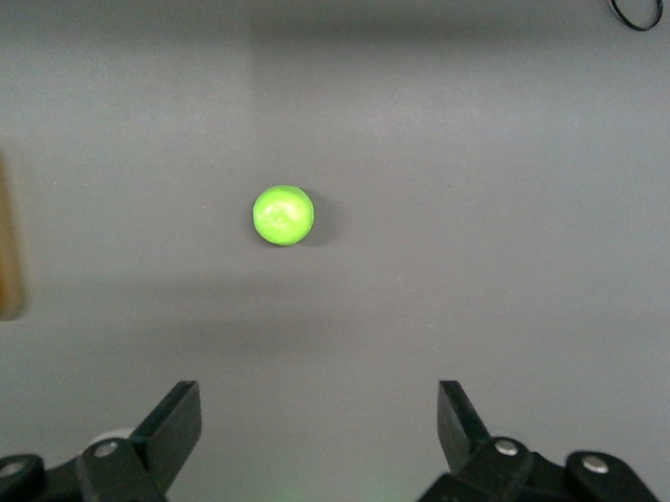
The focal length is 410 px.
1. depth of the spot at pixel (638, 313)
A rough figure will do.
23 in.
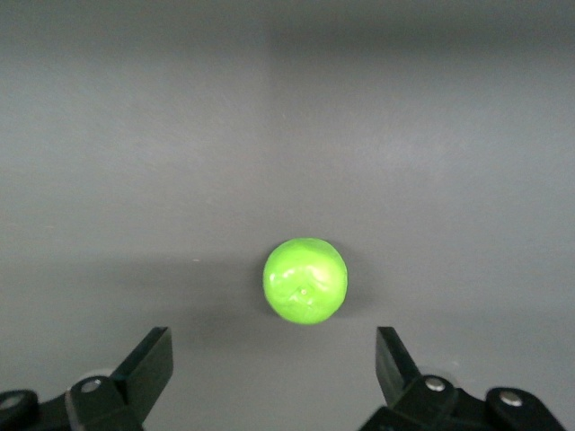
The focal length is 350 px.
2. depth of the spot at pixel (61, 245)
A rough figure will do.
15 in.
